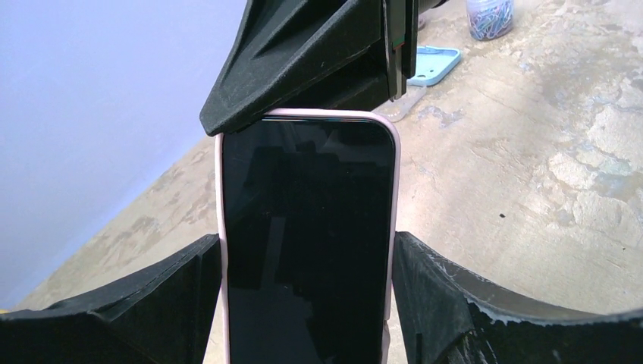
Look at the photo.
The camera sees the point at (122, 245) at a depth of 0.492 metres.
Between the point at (137, 289) and the point at (61, 111), the object deeper in the scene is the point at (61, 111).
The range from the camera to the point at (585, 164) is 0.267 metres.
The camera is separated from the point at (278, 42) by 0.131 metres.
